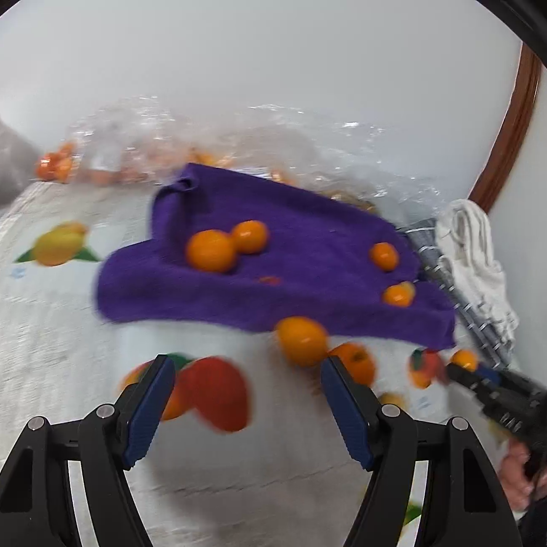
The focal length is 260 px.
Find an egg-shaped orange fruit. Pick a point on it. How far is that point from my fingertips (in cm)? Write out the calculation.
Where the fingertips would meet: pixel (248, 359), depth ≈ 13.1 cm
Egg-shaped orange fruit: pixel (251, 234), depth ≈ 23.4 cm
Forward = object depth - fingertip depth = 23.4 - 13.1 = 10.3 cm
Right of the fingertips ≈ 0.3 cm
Down from the fingertips ≈ -8.8 cm
Straight-line distance = √(forward² + right² + down²) = √(10.3² + 0.3² + (-8.8)²) = 13.6 cm
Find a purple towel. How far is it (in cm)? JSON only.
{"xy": [321, 240], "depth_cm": 31.5}
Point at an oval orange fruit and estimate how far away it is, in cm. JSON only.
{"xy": [352, 354], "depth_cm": 16.2}
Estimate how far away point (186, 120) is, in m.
0.312
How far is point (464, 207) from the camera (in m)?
0.347
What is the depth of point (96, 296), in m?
0.156
